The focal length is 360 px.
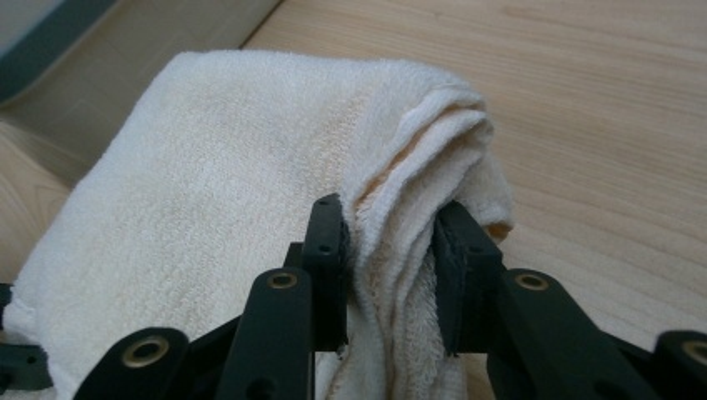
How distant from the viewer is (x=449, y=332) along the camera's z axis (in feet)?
0.259

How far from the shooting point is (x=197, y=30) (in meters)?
0.223

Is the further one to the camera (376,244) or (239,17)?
(239,17)

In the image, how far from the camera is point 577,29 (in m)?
0.176

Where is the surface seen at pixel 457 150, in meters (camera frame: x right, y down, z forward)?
(0.025, -0.012, 0.087)

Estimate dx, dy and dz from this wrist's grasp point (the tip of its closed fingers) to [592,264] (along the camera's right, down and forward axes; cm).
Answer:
(7.7, 1.6, 1.6)

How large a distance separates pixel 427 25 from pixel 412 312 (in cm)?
18.0

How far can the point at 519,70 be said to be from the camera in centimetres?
17.6

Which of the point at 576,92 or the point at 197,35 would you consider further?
the point at 197,35

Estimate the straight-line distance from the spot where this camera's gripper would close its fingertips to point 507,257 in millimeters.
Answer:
59

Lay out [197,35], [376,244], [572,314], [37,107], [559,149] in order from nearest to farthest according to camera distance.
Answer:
[572,314] < [376,244] < [559,149] < [37,107] < [197,35]

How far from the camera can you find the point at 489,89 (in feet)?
0.579

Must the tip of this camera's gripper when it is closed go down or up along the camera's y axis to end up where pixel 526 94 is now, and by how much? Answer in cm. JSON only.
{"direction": "up", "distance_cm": 5.6}

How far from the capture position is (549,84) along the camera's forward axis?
6.59 inches

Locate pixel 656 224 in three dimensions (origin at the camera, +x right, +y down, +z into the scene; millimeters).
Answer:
(108, 9, 128)

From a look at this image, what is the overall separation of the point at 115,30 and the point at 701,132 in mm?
267

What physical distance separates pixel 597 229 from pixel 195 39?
0.776ft

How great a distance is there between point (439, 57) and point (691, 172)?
121 millimetres

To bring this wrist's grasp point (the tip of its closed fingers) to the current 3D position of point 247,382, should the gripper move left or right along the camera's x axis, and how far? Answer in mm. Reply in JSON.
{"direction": "left", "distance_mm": 23}

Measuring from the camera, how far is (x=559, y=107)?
0.160m

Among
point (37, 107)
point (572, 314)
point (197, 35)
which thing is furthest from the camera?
point (197, 35)

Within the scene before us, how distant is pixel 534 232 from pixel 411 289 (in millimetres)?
78

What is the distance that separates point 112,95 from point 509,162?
0.209 metres

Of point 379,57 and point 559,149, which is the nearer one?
point 559,149

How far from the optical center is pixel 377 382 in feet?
0.272

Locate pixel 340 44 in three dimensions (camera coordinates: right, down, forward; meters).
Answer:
(-0.007, -0.097, 0.227)

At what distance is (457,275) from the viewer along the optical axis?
74 millimetres
